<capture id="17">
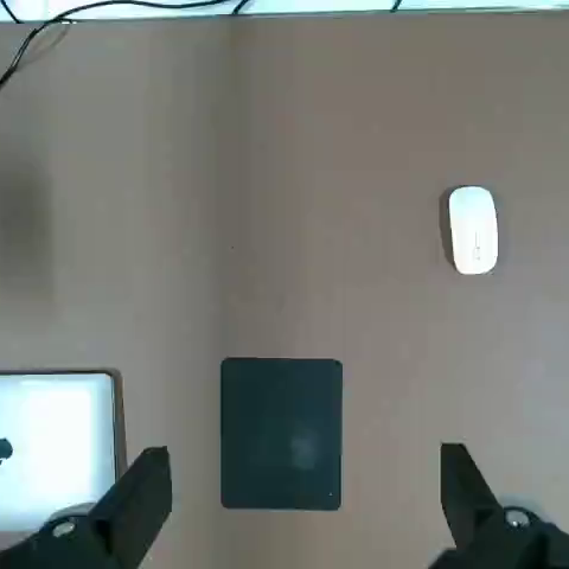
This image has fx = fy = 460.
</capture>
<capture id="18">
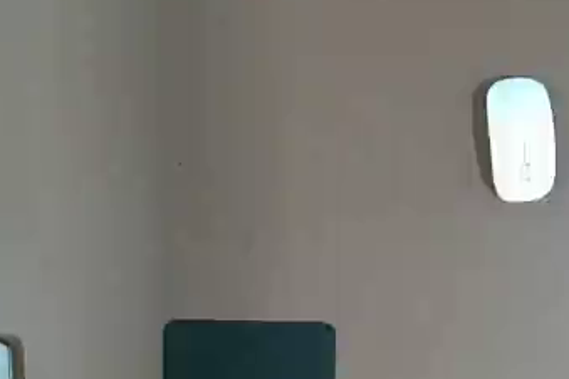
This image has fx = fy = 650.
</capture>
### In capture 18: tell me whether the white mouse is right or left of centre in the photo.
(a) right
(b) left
a

